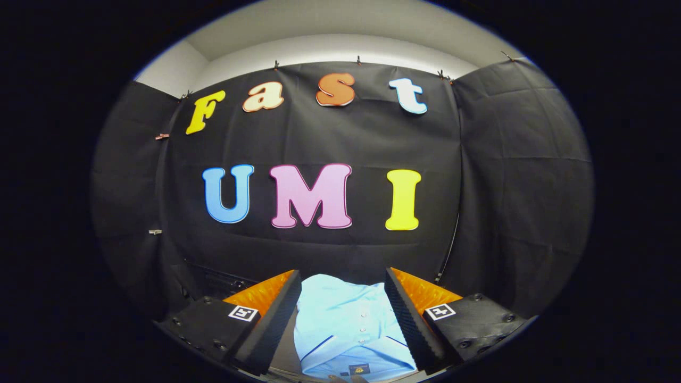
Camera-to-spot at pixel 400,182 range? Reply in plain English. The camera is separated from the spot at pixel 400,182 by 71.2 cm.
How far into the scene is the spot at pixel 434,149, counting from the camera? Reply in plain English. From where the picture was taken, the spot at pixel 434,149 is about 71.3 cm away.
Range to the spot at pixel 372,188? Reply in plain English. The z-distance from the camera to the spot at pixel 372,188 is 71.8 cm.
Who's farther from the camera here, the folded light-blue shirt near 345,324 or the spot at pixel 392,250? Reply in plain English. Of the folded light-blue shirt near 345,324 and the spot at pixel 392,250, the more distant from the viewpoint is the spot at pixel 392,250.
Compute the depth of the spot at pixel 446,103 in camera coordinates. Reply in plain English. In this image, the depth of the spot at pixel 446,103 is roughly 69.2 cm.
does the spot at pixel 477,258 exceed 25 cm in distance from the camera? yes
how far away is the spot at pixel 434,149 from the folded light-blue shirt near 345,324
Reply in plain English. The vector from the folded light-blue shirt near 345,324 to the spot at pixel 434,149 has a length of 82.5 cm.
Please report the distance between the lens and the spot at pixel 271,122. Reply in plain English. The camera sees the spot at pixel 271,122 at a depth of 70.8 cm.
